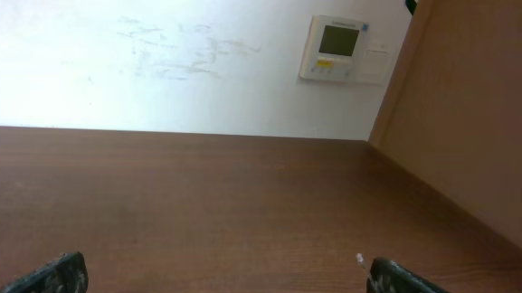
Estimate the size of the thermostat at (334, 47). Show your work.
Physical size ≈ 12.4 cm
Edge pixels: (327, 79), (341, 18)
Size in the image = √((341 − 327)² + (79 − 18)²) = 63 px
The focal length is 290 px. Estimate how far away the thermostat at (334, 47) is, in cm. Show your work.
Distance = focal length × physical size ÷ size in the image = 290 × 12.4 ÷ 63 = 57.1 cm
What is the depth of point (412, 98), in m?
0.65
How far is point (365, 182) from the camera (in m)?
0.56
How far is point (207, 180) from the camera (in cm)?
48.1
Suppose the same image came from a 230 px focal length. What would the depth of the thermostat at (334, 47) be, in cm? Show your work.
Distance = focal length × physical size ÷ size in the image = 230 × 12.4 ÷ 63 = 45.3 cm
